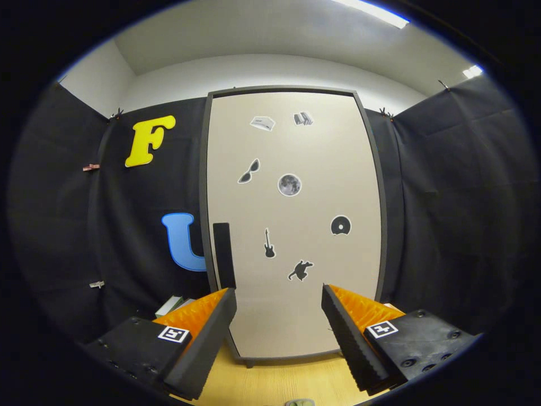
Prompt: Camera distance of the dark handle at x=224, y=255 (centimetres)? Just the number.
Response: 34.3

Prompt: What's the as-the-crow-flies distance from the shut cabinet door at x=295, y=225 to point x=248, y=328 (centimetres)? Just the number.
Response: 29.8

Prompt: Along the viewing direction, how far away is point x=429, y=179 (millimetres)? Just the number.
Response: 724

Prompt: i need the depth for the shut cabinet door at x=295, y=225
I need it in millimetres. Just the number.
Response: 344

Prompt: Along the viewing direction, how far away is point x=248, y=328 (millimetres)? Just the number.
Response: 331

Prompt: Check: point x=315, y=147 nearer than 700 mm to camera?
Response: Yes

